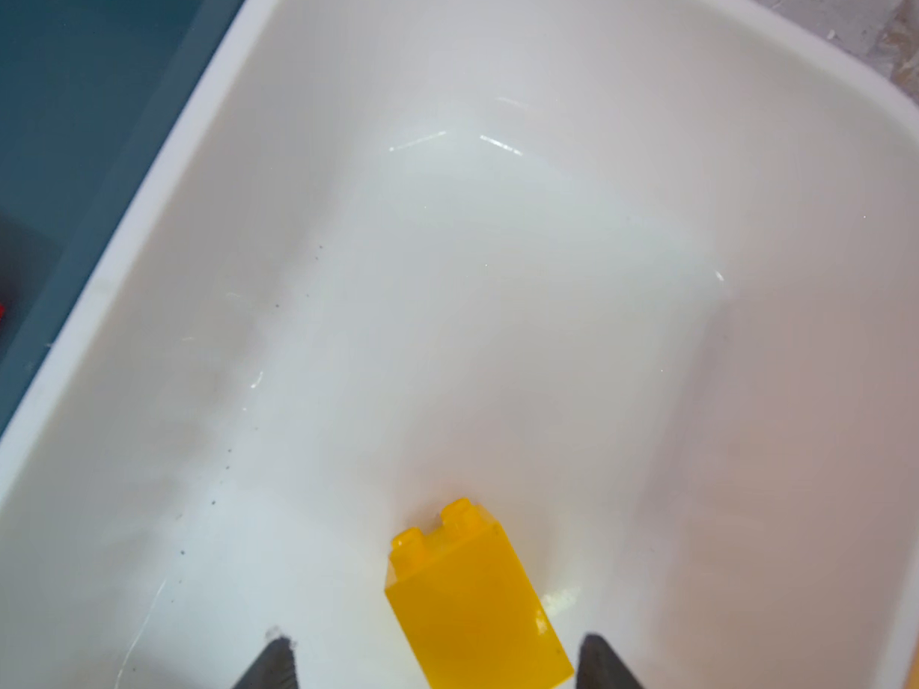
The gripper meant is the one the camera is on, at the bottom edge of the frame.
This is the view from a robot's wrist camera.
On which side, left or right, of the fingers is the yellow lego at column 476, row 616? right
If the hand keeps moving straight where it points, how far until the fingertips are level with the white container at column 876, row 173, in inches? 2.2in
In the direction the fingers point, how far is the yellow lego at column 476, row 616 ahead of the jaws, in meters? 0.021m
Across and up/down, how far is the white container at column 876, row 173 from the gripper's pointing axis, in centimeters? right by 9.9cm, then up by 7.5cm
